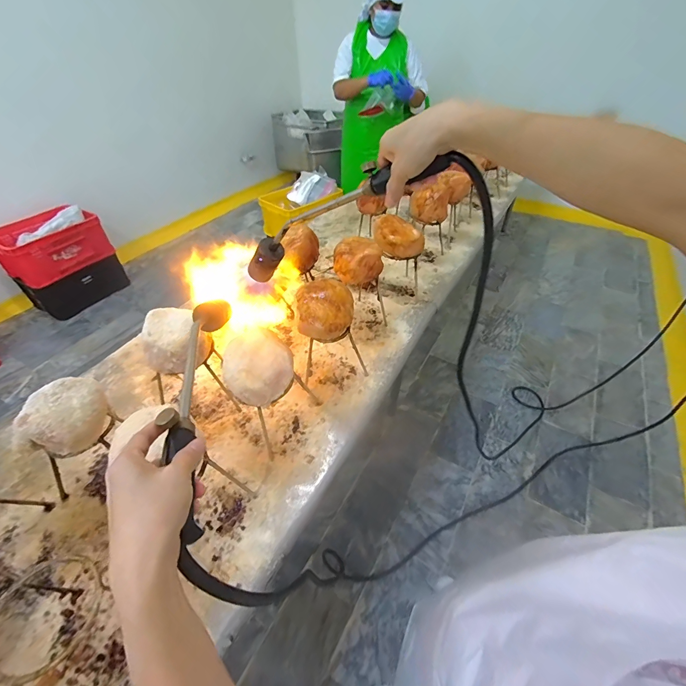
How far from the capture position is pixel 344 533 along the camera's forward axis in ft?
4.17

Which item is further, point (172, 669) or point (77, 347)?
point (77, 347)

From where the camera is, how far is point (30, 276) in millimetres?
2135

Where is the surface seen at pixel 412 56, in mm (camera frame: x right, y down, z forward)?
(442, -1822, 2133)

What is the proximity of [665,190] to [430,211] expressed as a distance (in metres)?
0.88

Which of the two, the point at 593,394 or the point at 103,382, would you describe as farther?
the point at 593,394

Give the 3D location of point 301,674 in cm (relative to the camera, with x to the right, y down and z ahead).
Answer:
(-12.9, 104.4, 105.4)

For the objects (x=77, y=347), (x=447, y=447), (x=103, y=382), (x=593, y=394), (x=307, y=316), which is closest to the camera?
(x=307, y=316)

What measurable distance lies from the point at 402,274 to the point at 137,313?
6.950 ft

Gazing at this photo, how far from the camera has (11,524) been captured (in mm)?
606

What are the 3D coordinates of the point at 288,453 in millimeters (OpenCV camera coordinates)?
(-111, 225, 684)

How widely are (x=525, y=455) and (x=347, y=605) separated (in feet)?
3.32

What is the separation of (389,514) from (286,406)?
853mm

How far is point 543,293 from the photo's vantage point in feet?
8.22

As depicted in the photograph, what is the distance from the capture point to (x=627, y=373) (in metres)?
1.82

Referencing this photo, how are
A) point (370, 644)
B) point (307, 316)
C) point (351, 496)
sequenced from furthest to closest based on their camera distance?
point (351, 496), point (370, 644), point (307, 316)

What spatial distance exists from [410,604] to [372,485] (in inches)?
15.89

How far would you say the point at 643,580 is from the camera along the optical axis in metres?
0.21

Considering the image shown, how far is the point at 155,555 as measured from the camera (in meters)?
0.21

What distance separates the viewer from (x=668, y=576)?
19.9cm

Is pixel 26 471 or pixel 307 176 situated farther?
pixel 307 176

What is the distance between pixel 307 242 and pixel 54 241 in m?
2.25

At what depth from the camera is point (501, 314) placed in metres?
2.33
